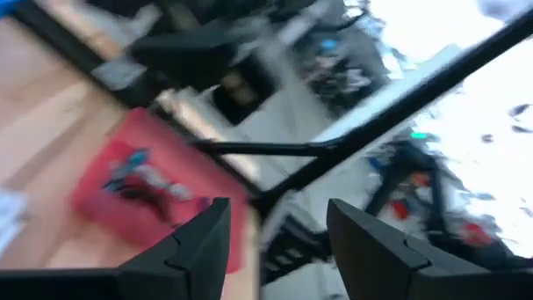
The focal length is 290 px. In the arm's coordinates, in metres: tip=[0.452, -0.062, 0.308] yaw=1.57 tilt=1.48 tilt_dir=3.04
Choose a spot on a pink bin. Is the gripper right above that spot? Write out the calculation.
Pink bin: at (104, 179)
Spot straight below the gripper: below the picture
Gap right in the picture: about -0.045 m
Gap up in the picture: about 0.270 m
Picture right, in the arm's axes = (cos(yaw), sin(yaw)) = (cos(1.57), sin(1.57)) = (0.001, 1.000)
Picture up, in the arm's axes = (-sin(yaw), cos(yaw)) = (-1.000, 0.001)
Move = gap right * picture right + gap up * picture up = -0.045 * (0.001, 1.000) + 0.270 * (-1.000, 0.001) = (-0.270, -0.045) m
Goal = tip + move = (0.452, -0.062) + (-0.270, -0.045) = (0.182, -0.107) m
Distance to move = sqrt((-0.270)^2 + (-0.045)^2) = 0.274 m
Lined up (within 0.02 m)? 0.274 >= 0.02, so no
